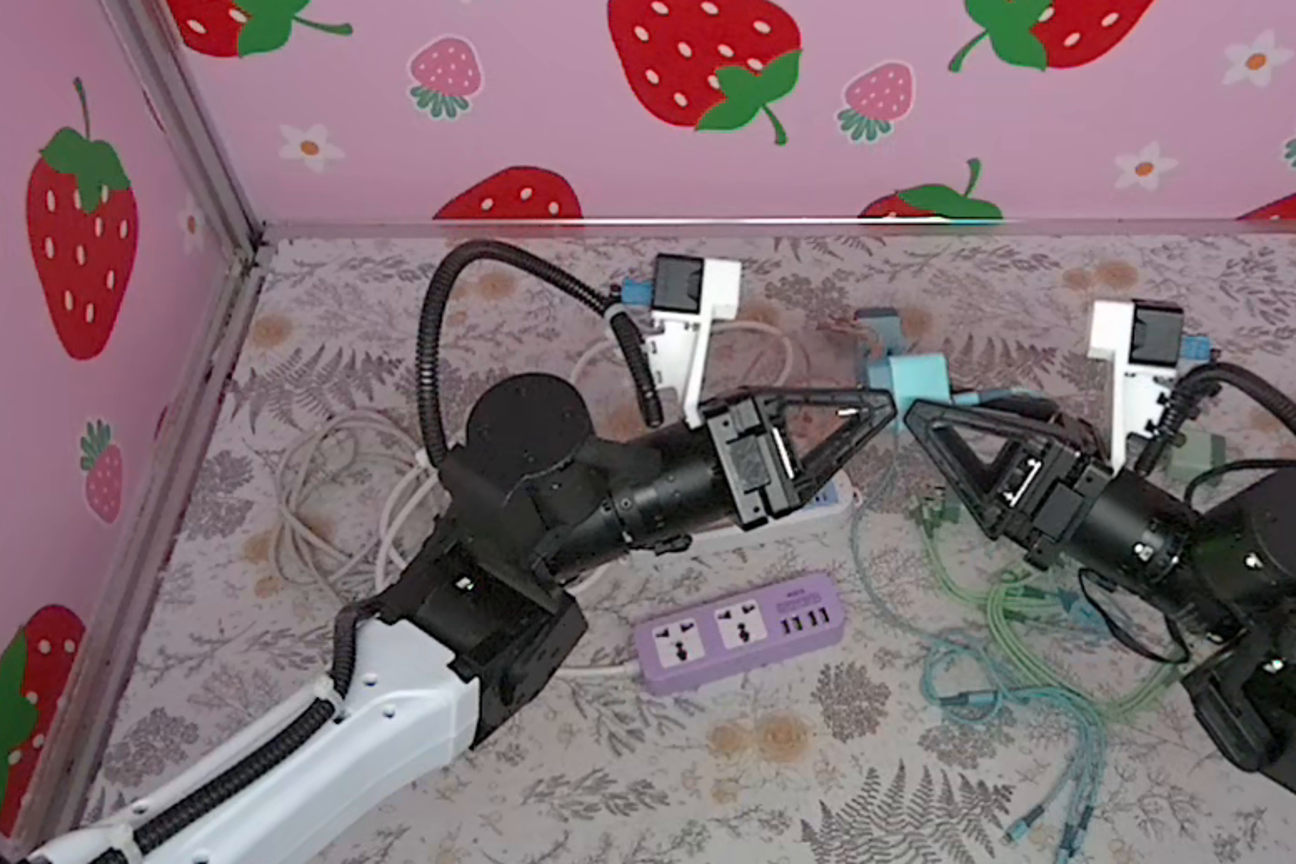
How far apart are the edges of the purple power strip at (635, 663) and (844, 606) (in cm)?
16.6
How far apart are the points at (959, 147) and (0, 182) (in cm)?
81.5
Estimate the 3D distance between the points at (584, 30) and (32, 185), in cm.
46.5
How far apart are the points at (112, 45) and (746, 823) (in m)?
0.837
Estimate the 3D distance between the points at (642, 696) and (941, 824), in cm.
23.9
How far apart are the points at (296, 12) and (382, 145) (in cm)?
15.8
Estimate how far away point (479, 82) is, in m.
1.146
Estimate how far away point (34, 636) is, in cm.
93.2
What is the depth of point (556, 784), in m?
0.887
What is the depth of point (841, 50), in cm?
112.5
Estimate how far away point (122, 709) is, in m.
0.930
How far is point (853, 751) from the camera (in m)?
0.902
